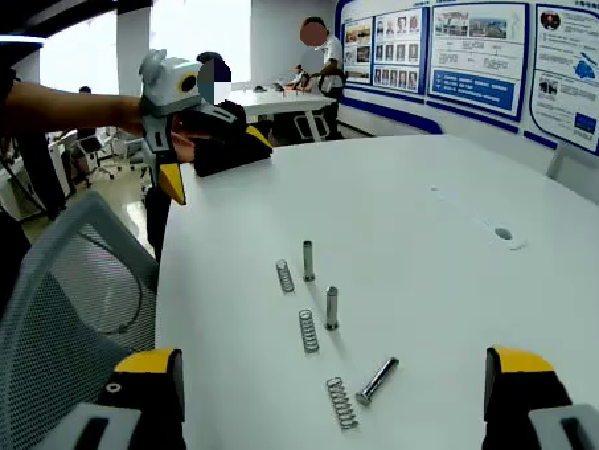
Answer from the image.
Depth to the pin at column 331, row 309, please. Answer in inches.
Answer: 11 in
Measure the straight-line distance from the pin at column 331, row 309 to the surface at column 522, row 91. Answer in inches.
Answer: 94 in
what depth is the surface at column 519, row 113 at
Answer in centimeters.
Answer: 160 cm
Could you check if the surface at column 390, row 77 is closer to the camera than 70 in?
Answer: no
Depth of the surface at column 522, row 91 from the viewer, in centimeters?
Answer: 149 cm
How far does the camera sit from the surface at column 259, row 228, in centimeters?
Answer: 49 cm
